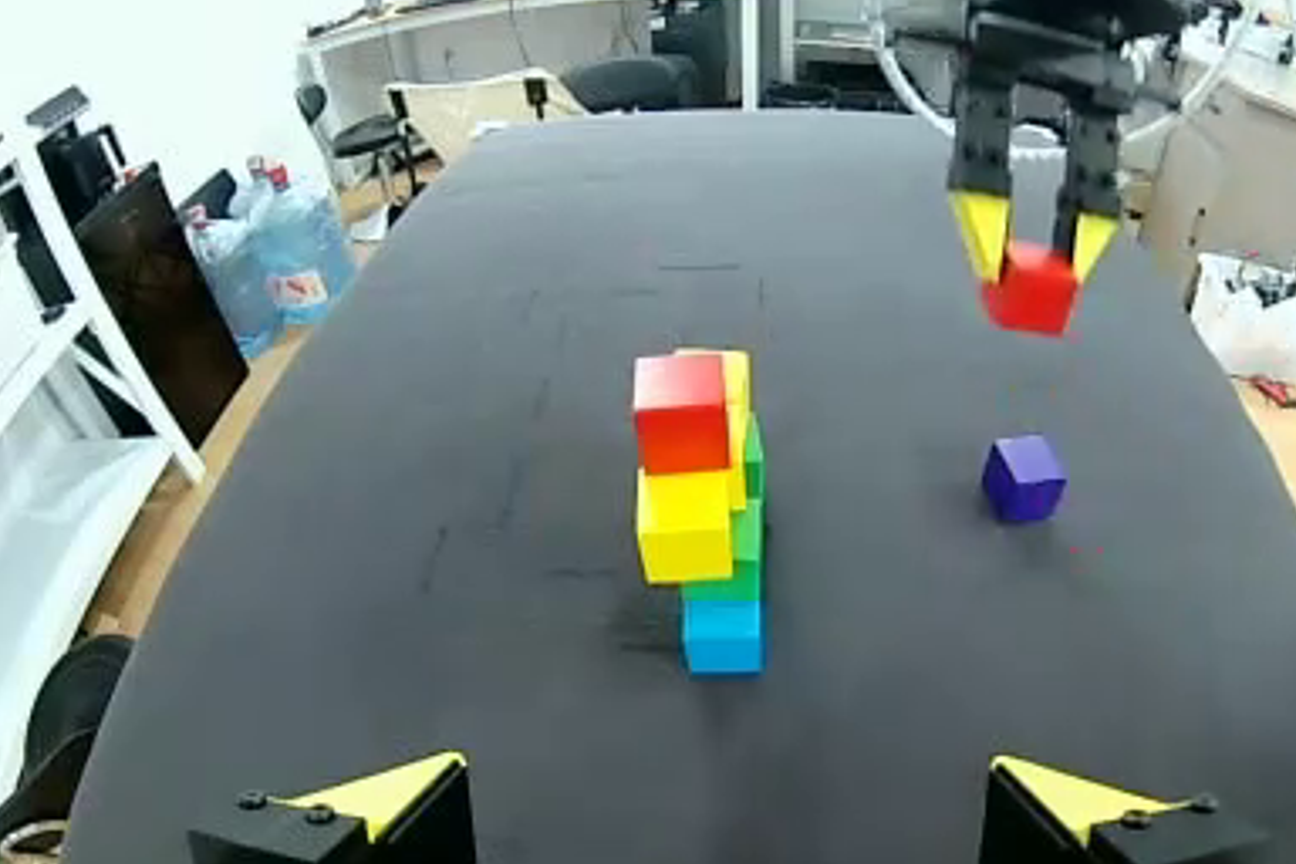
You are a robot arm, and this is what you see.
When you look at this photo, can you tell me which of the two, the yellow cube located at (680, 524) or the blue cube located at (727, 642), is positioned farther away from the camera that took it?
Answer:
The blue cube.
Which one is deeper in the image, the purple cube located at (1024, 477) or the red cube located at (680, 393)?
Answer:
The purple cube.
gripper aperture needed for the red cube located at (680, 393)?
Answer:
29 mm.
